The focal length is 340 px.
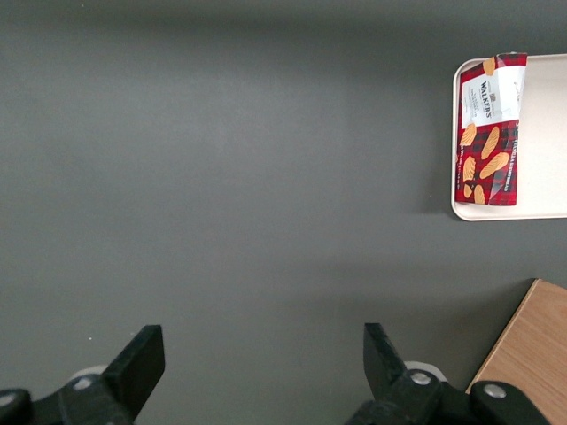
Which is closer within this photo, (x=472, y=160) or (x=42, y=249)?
(x=472, y=160)

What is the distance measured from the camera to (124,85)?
23.31 inches

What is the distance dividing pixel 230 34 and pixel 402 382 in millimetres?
605

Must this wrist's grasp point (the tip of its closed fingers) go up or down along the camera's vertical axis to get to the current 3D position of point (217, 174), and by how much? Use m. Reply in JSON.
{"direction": "up", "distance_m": 0.127}

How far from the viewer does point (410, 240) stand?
0.606 m

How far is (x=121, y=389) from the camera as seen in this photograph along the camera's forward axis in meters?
0.113

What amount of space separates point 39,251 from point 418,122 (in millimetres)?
724

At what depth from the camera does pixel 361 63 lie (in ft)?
1.873

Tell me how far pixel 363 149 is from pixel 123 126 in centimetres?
42.1

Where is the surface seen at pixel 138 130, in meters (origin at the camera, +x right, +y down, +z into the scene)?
(-0.259, -0.152, 0.602)

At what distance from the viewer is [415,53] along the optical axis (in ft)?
1.855

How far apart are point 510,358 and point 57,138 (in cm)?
87.0

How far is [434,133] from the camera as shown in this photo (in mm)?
581

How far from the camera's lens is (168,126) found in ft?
1.963

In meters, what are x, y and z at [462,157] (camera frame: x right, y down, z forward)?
(0.291, -0.099, 0.566)

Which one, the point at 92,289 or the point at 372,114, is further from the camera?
the point at 92,289

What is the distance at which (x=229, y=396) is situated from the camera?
662 mm

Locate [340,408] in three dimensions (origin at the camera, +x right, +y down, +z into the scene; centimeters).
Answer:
(10.4, 36.7, 65.5)

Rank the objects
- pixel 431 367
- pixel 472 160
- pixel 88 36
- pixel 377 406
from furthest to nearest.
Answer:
pixel 431 367 → pixel 88 36 → pixel 472 160 → pixel 377 406

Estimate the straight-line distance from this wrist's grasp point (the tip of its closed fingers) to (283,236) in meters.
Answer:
0.452

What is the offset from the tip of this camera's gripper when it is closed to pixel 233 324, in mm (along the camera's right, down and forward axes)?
(-87, 148, 478)

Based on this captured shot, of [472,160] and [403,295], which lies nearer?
[472,160]

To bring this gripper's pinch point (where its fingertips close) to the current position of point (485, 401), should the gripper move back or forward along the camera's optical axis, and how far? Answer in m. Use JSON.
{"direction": "back", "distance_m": 0.072}

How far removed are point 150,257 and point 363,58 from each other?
1.679 feet

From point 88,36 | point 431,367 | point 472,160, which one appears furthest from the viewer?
point 431,367

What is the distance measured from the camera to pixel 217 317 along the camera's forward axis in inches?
25.26

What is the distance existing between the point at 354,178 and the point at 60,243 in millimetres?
553
